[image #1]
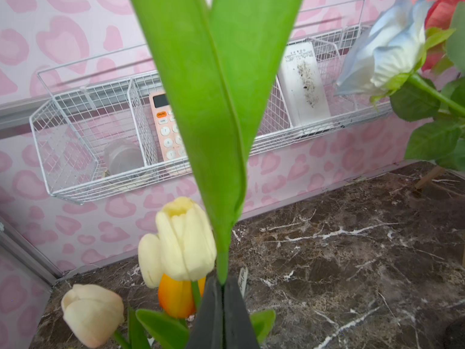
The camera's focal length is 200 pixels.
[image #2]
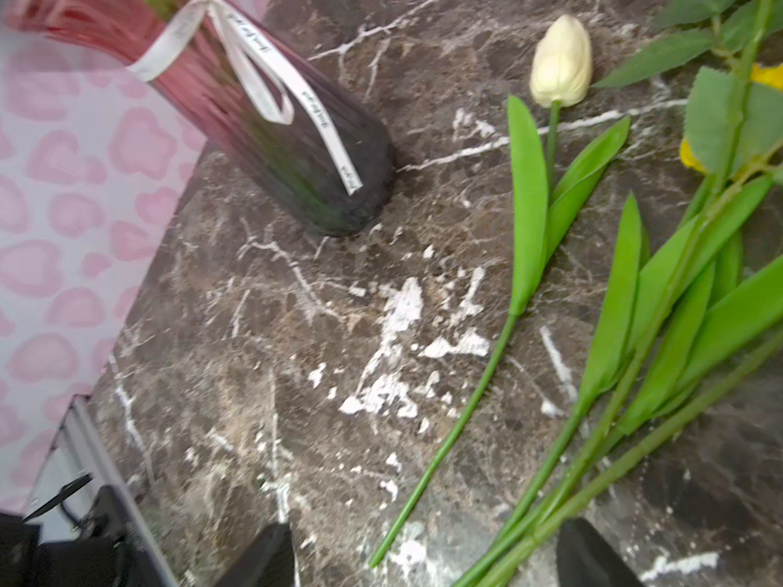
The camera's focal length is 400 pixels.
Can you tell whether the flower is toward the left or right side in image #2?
Right
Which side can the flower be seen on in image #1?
Left
